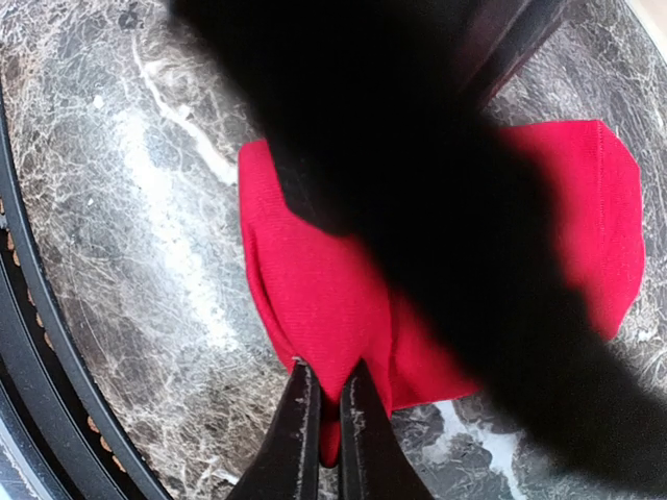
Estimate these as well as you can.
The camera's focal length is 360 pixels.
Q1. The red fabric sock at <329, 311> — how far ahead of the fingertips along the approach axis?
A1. Along the tool axis, the red fabric sock at <329, 311> sits beyond the tool tip by 0.8 centimetres.

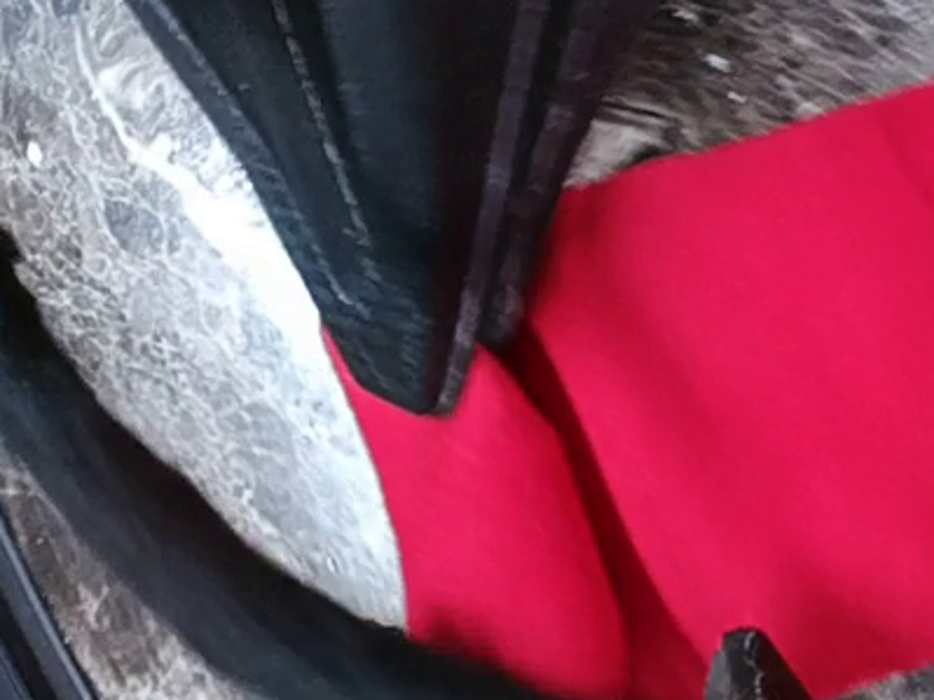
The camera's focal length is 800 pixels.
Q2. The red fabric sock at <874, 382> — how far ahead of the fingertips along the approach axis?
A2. Along the tool axis, the red fabric sock at <874, 382> sits beyond the tool tip by 3.6 centimetres.

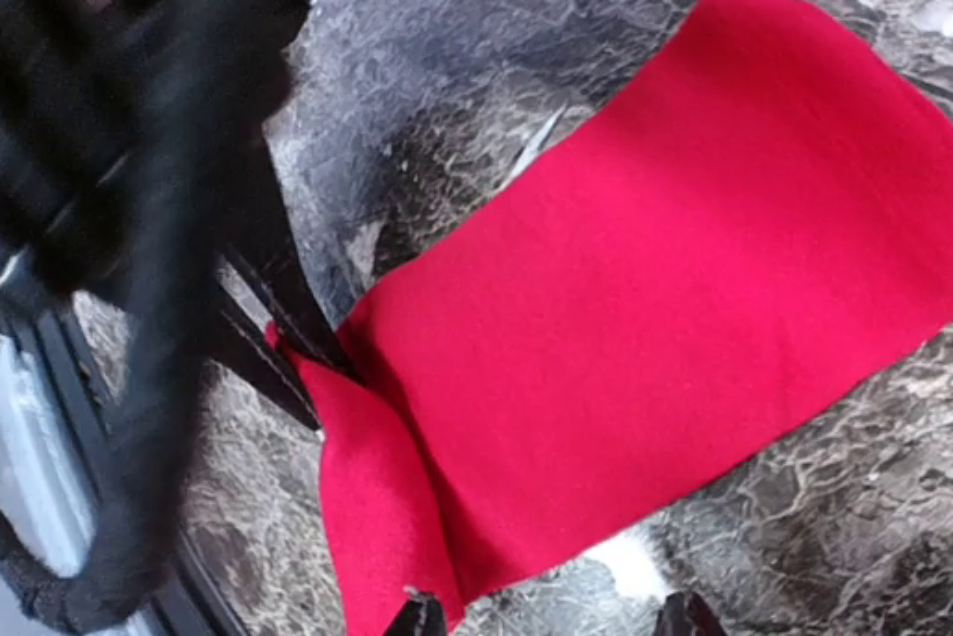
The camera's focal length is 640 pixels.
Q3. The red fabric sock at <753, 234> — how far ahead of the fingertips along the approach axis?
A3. Along the tool axis, the red fabric sock at <753, 234> sits beyond the tool tip by 6.4 centimetres.

